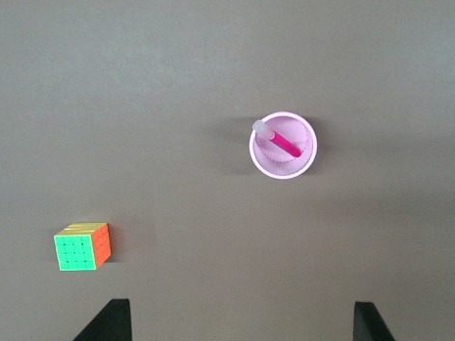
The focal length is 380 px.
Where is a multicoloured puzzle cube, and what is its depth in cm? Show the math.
Position in the image: (81, 245)
Edge pixels: (82, 223), (82, 270)
Span in pixels = 270 − 223 = 47 px
Real span ≈ 7.7 cm
Depth = focal length × real span ÷ span in pixels = 380 × 7.7 ÷ 47 = 62.3 cm
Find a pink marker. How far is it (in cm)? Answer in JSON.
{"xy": [259, 127], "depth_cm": 49.2}
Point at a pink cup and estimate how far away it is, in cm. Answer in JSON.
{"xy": [293, 128], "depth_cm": 58.3}
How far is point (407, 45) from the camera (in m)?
0.56
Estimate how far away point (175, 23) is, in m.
0.56
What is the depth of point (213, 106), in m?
0.59
